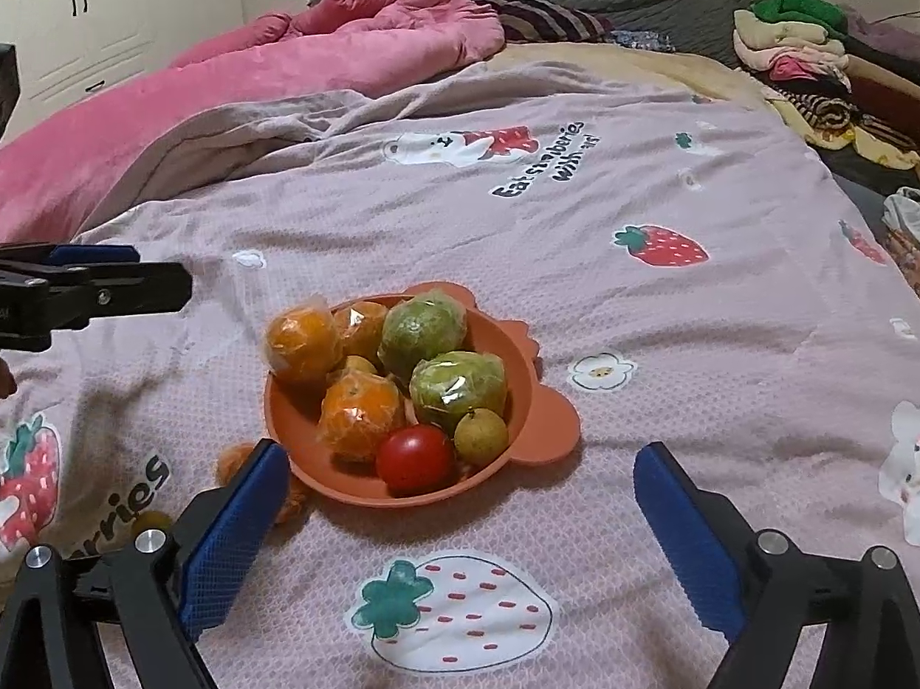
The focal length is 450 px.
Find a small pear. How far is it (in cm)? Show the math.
Location: (481, 437)
Opposite edges: (459, 459), (501, 417)
Apparent size = sqrt((501 - 459)^2 + (459 - 417)^2) = 59 px
Physical size: about 2.4 cm
Distance from the camera = focal length * physical size / apparent size = 450 * 2.4 / 59 = 18.3 cm
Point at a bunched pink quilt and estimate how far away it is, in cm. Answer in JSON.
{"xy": [289, 67], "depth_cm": 55.2}
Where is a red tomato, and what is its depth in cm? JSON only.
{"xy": [413, 458], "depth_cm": 18.2}
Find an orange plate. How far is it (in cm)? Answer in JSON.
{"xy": [543, 424], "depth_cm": 19.2}
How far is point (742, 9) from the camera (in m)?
1.219
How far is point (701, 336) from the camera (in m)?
0.238
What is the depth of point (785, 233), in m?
0.337
